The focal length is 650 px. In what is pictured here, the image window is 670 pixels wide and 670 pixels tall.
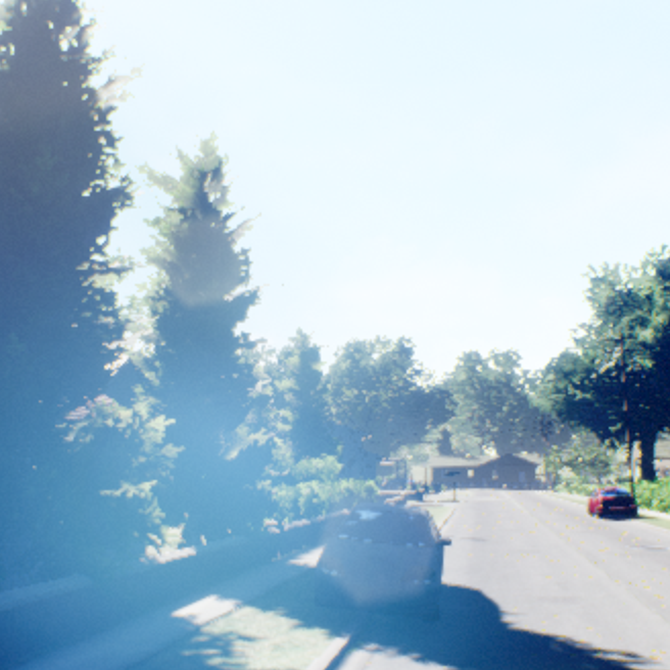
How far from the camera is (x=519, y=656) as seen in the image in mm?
8071

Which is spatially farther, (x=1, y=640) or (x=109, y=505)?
(x=109, y=505)

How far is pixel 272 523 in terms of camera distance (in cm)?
1702

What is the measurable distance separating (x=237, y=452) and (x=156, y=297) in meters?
4.56

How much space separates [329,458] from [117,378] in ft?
69.2

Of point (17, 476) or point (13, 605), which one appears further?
point (17, 476)

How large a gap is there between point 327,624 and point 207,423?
6917 millimetres

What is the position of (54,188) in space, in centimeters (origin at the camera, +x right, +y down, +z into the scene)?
(-424, -216, 962)

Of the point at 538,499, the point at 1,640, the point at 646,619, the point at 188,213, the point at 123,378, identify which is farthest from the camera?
the point at 538,499

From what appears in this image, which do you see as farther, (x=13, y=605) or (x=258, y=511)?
(x=258, y=511)

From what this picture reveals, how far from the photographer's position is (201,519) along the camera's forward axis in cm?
1481

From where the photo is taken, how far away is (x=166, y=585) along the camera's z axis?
1064 cm

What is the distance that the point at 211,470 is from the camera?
15.7m

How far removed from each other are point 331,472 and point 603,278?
2001 inches

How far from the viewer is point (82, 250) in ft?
31.6

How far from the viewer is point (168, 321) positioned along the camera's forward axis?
15.1 m

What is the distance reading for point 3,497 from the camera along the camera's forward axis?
315 inches

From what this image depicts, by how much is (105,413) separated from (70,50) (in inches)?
250

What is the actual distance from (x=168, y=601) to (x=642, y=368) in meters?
65.1

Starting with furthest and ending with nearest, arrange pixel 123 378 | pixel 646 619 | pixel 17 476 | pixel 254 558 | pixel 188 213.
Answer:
pixel 123 378, pixel 188 213, pixel 254 558, pixel 646 619, pixel 17 476

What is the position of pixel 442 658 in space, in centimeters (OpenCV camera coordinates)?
(129, 400, 790)

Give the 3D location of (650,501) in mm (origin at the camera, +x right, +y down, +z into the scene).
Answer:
(19930, 10835, 43095)

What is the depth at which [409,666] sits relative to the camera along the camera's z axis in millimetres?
7524
